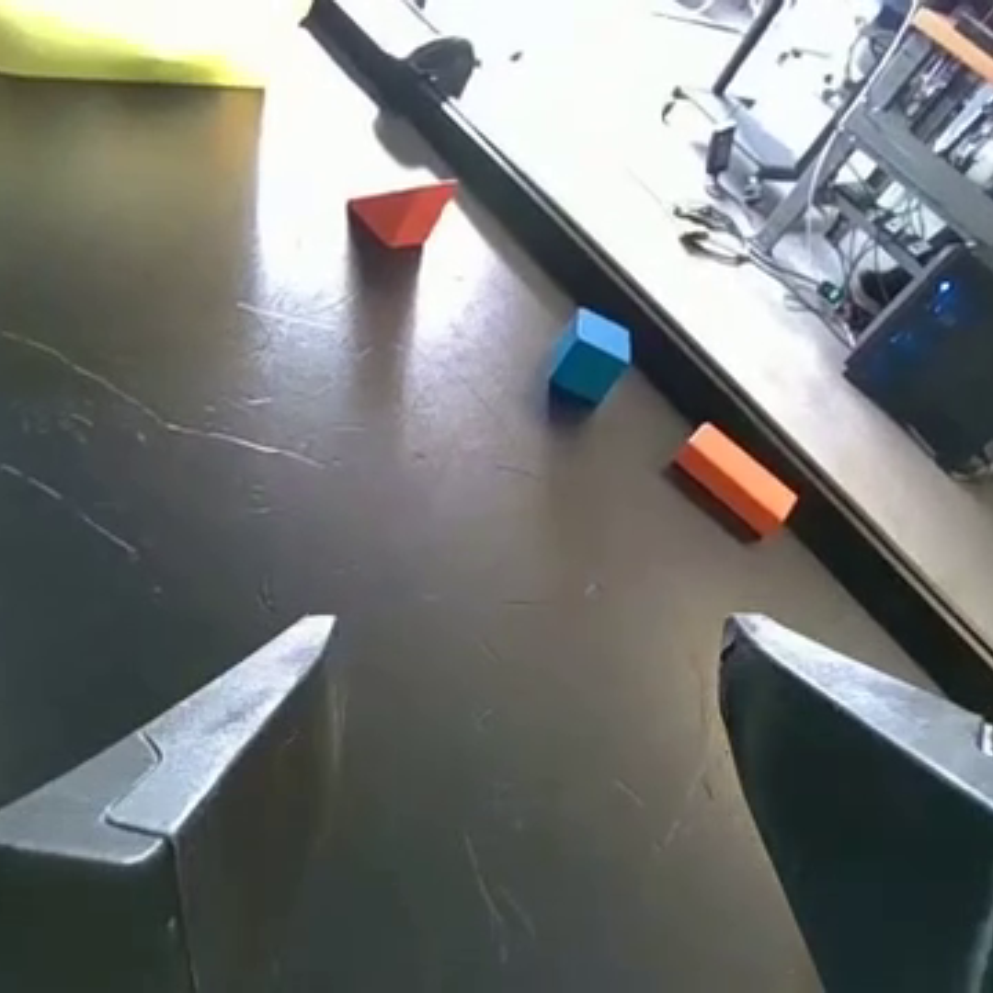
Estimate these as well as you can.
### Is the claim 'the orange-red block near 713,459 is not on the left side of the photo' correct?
yes

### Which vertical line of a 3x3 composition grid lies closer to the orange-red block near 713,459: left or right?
right

